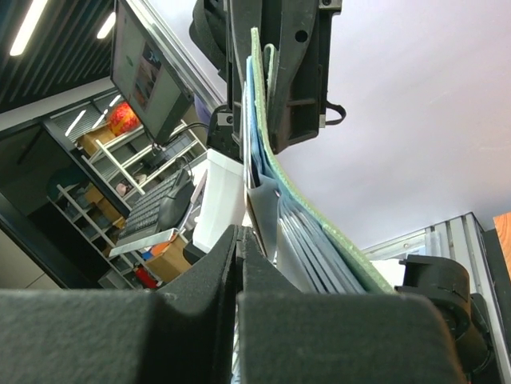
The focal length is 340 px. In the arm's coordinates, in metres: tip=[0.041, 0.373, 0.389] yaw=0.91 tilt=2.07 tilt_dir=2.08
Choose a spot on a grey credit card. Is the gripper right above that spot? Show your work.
Grey credit card: pixel (263, 220)
Going straight down, the gripper lands: below the picture
Offset right in the picture ≈ 0.014 m
Offset up in the picture ≈ -0.013 m, ignoring height (the point only appears above the landing spot because of the viewpoint)
Picture right, in the arm's axes = (cos(yaw), sin(yaw)) = (cos(0.91), sin(0.91)) = (0.614, 0.790)
Picture up, in the arm's axes = (-sin(yaw), cos(yaw)) = (-0.790, 0.614)
Move = offset right × picture right + offset up × picture up = 0.014 × (0.614, 0.790) + (-0.013) × (-0.790, 0.614) = (0.019, 0.003) m
Goal = tip + move = (0.041, 0.373) + (0.019, 0.003) = (0.060, 0.376) m
Distance to move = √(0.019² + 0.003²) = 0.019 m
Lined up (within 0.02 m)? 0.019 < 0.02, so yes
